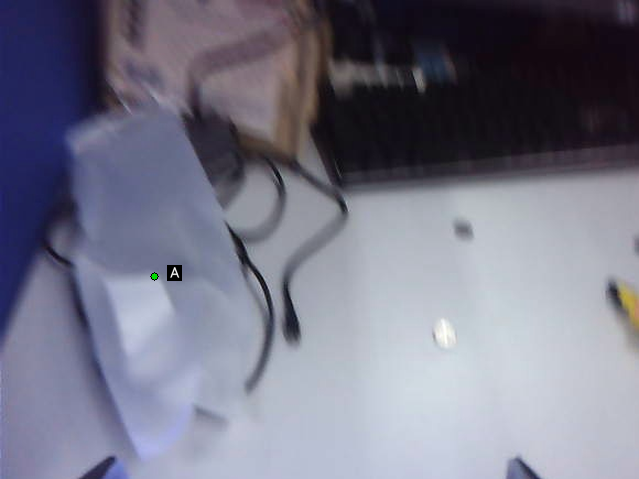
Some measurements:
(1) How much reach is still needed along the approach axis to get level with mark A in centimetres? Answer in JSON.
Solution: {"value_cm": 24}
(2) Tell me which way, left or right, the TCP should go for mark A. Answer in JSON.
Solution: {"value": "left"}
